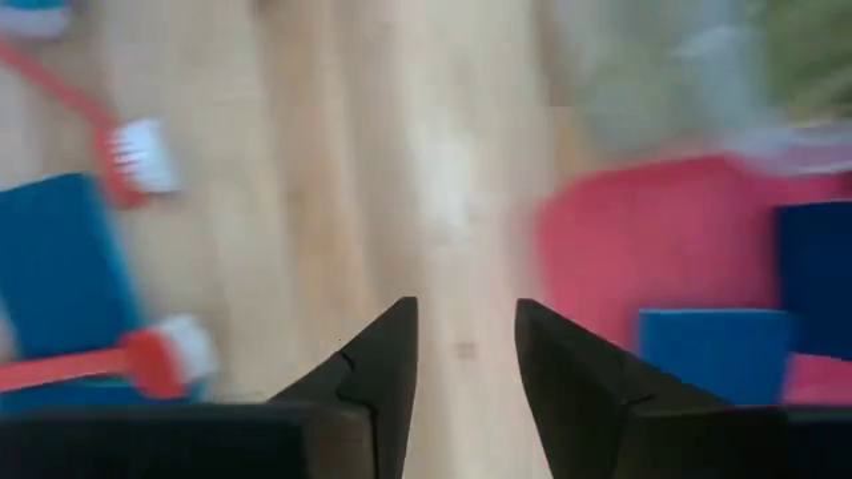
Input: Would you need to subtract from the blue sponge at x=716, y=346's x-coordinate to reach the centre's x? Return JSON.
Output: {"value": "yes"}
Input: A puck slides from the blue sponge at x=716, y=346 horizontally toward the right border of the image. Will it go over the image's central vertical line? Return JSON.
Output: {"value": "no"}
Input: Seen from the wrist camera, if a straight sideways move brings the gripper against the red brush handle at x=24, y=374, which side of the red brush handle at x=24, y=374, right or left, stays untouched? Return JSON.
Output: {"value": "left"}
